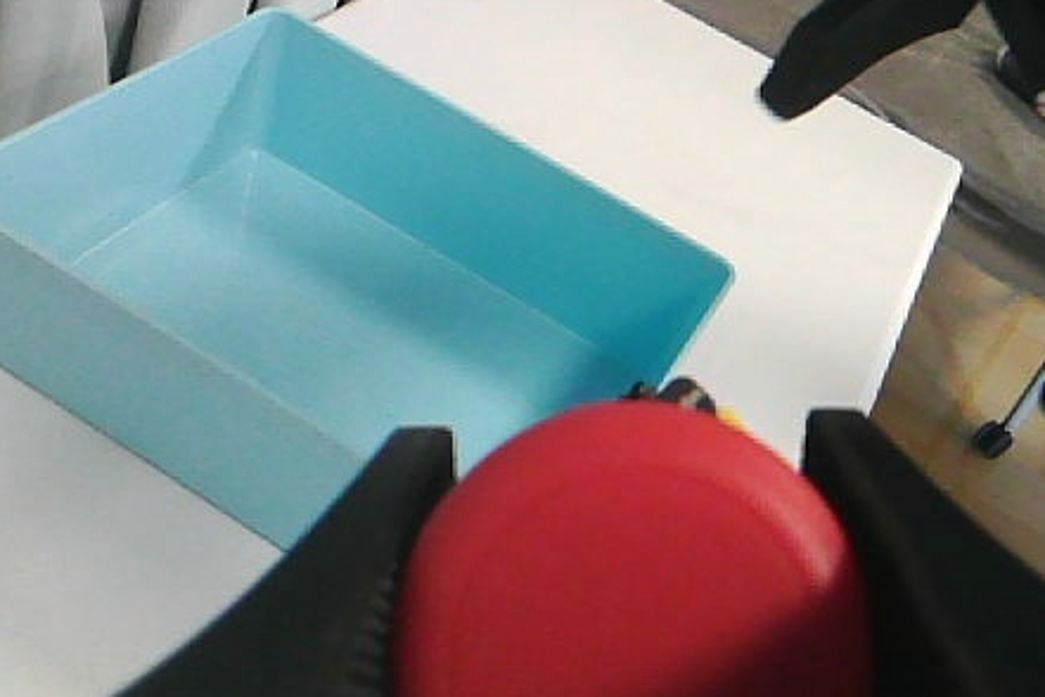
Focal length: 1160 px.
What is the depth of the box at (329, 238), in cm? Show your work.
True size ~ 24.9 cm
Edges: (189, 485), (416, 87)
Size in pixels = sqrt((416 - 189)**2 + (485 - 87)**2) = 458 px
Depth = focal length * true size / size in pixels = 1160 * 24.9 / 458 = 63.1 cm
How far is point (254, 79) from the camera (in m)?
0.69
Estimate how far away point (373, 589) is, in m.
0.09
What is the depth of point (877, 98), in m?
1.05
